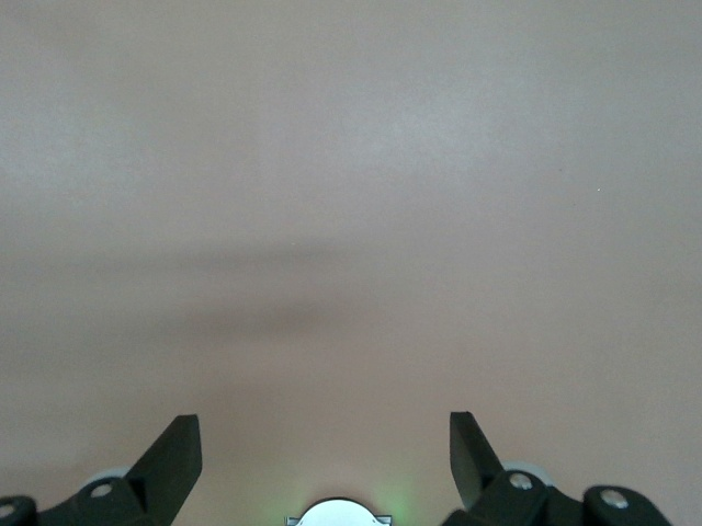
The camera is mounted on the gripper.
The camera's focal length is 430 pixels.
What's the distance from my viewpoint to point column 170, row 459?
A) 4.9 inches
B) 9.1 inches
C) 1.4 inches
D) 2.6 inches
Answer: A
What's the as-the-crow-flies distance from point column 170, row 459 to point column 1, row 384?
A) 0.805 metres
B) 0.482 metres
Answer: A
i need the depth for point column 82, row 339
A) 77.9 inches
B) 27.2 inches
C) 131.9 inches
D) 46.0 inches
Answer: B
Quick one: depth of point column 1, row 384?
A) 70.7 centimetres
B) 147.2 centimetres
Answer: A
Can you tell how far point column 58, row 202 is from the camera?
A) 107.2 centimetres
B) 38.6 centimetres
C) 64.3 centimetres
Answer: C
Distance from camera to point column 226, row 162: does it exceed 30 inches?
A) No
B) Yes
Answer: A
